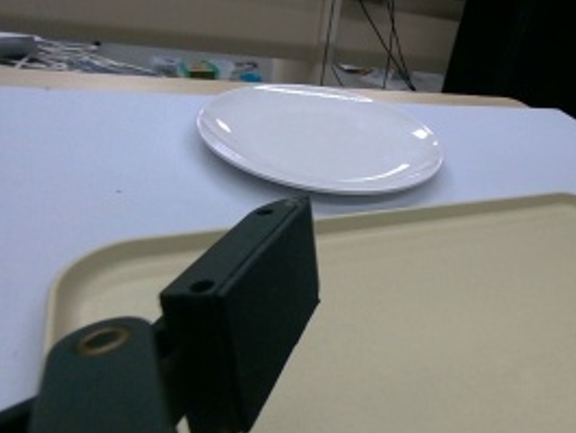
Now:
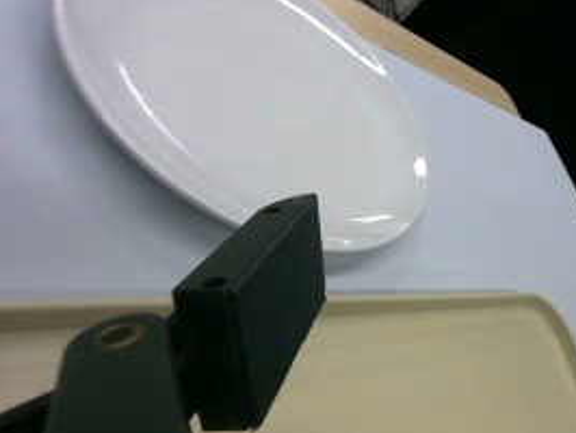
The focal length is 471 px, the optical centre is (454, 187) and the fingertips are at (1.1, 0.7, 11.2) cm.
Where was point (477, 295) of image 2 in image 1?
[504, 197]
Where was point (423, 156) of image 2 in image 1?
[435, 138]
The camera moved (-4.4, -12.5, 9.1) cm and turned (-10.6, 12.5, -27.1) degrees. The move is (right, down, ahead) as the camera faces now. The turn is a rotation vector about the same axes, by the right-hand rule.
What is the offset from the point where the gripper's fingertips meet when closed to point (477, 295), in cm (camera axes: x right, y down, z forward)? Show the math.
Match in image 1: (504, 197)
Lens distortion: small
With the camera's turn undone = (504, 197) rotated by (10.6, -12.5, 27.1) degrees = (415, 110)
Parallax in y = 110 - 295 = -185 px
Pixels from centre = 110 - 187 = -77 px
Depth = (focal length * move down - pixels from centre * move ahead) / parallax = (471 * (-12.5) - (-77) * 9.1) / (-185) = (-5887.5 - (-700.7)) / (-185) = -5186.8 / (-185) = 28.0 cm
Right of the camera = (x - centre x) * depth / focal length = (477 - 454) * 28.0 / 471 = 1.4 cm
Down from the camera = (y - centre y) * depth / focal length = (295 - 187) * 28.0 / 471 = 6.4 cm
Offset = (right, down, depth) - fingertips = (1.4, 6.4, 28.0) - (1.1, 0.7, 11.2) = (0.3, 5.7, 16.8) cm
Between the fingers? no
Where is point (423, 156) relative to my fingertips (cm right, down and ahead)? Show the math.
Match in image 1: (435, 138)
Lens distortion: small
With the camera's turn undone = (435, 138) rotated by (10.6, -12.5, 27.1) degrees = (378, 19)
Parallax in y = 19 - 156 = -137 px
Pixels from centre = 19 - 187 = -168 px
Depth = (focal length * move down - pixels from centre * move ahead) / parallax = (471 * (-12.5) - (-168) * 9.1) / (-137) = (-5887.5 - (-1528.8)) / (-137) = -4358.7 / (-137) = 31.8 cm
Right of the camera = (x - centre x) * depth / focal length = (423 - 454) * 31.8 / 471 = -2.1 cm
Down from the camera = (y - centre y) * depth / focal length = (156 - 187) * 31.8 / 471 = -2.1 cm
Offset = (right, down, depth) - fingertips = (-2.1, -2.1, 31.8) - (1.1, 0.7, 11.2) = (-3.2, -2.8, 20.6) cm
Between the fingers? no
